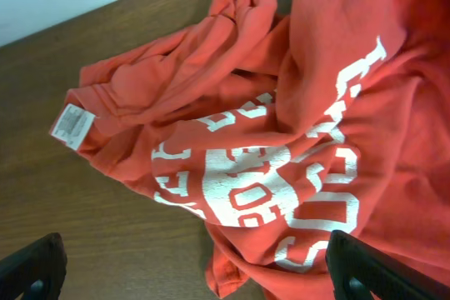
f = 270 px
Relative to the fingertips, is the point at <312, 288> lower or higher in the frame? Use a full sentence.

In the frame, the point at <312, 288> appears lower than the fingertips.

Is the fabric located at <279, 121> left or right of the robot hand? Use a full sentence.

The lateral correction needed for the fabric located at <279, 121> is to the right.

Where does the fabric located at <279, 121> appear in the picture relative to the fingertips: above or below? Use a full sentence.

In the picture, the fabric located at <279, 121> is above the fingertips.

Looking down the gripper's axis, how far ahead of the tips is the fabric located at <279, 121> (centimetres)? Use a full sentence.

The fingertips would come level with the fabric located at <279, 121> after a forward move of 11.3 centimetres.

